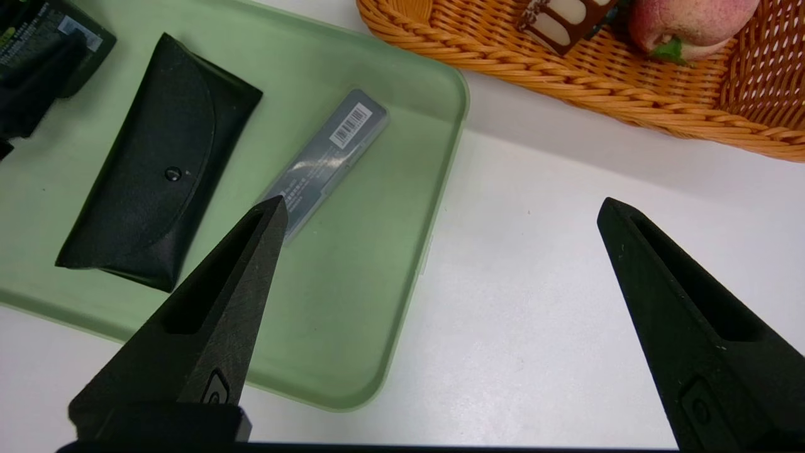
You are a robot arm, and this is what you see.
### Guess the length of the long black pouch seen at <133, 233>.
about 0.162 meters

